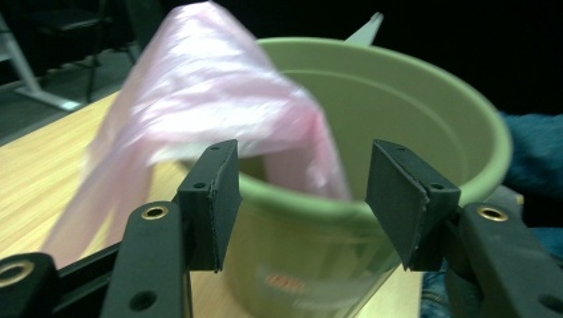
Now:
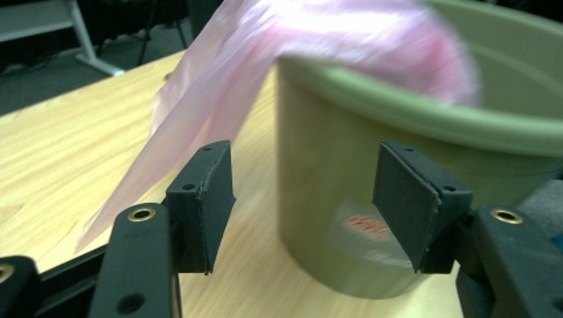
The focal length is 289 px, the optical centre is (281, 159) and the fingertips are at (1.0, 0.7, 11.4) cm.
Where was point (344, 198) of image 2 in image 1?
[260, 262]
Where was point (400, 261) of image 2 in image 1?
[325, 305]
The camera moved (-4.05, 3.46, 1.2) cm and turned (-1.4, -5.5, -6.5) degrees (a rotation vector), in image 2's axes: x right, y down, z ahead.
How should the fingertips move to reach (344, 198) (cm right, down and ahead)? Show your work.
Same point in image 1: (260, 262)
Lens distortion: small
Without the rotation = (260, 262) rotated by (1.4, 5.5, 6.5) degrees = (277, 252)
Disparity in x = 277 − 344 = -67 px
Pixels from centre = 277 − 281 = -4 px
Depth = (focal length × move right − pixels from centre × move ahead) ÷ disparity = (289 × (-4.05) − (-4) × 1.2) ÷ (-67) = (-1170.45 − (-4.8)) ÷ (-67) = -1165.65 ÷ (-67) = 17.4 cm
Right of the camera = (x − centre x) × depth ÷ focal length = (344 − 281) × 17.4 ÷ 289 = 3.8 cm
Down from the camera = (y − centre y) × depth ÷ focal length = (198 − 159) × 17.4 ÷ 289 = 2.3 cm
From the fingertips = (right, down, depth) − fingertips = (3.8, 2.3, 17.4) − (1.0, 0.7, 11.4) = (2.8, 1.6, 6.0) cm
Between the fingers? no
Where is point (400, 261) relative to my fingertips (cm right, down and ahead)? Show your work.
Same point in image 1: (325, 305)
Lens distortion: small
Without the rotation = (325, 305) rotated by (1.4, 5.5, 6.5) degrees = (336, 304)
Disparity in x = 336 − 400 = -64 px
Pixels from centre = 336 − 281 = 55 px
Depth = (focal length × move right − pixels from centre × move ahead) ÷ disparity = (289 × (-4.05) − 55 × 1.2) ÷ (-64) = (-1170.45 − 66) ÷ (-64) = -1236.45 ÷ (-64) = 19.3 cm
Right of the camera = (x − centre x) × depth ÷ focal length = (400 − 281) × 19.3 ÷ 289 = 7.9 cm
Down from the camera = (y − centre y) × depth ÷ focal length = (261 − 159) × 19.3 ÷ 289 = 6.8 cm
From the fingertips = (right, down, depth) − fingertips = (7.9, 6.8, 19.3) − (1.0, 0.7, 11.4) = (6.9, 6.1, 7.9) cm
Between the fingers? no
